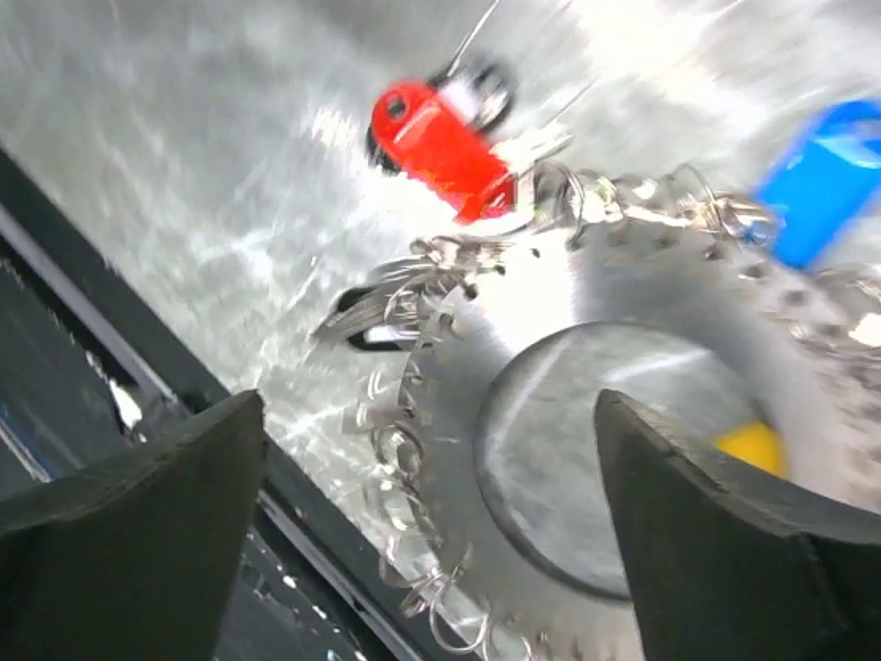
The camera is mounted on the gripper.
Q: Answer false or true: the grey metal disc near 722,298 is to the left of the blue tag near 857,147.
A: true
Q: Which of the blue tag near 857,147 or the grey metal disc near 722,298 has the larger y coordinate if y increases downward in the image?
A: the grey metal disc
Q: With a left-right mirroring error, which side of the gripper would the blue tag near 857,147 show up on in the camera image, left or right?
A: left
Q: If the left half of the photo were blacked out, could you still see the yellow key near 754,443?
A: yes
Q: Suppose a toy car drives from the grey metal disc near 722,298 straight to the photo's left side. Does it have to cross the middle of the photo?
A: yes
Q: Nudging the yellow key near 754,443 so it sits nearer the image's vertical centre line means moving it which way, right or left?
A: left
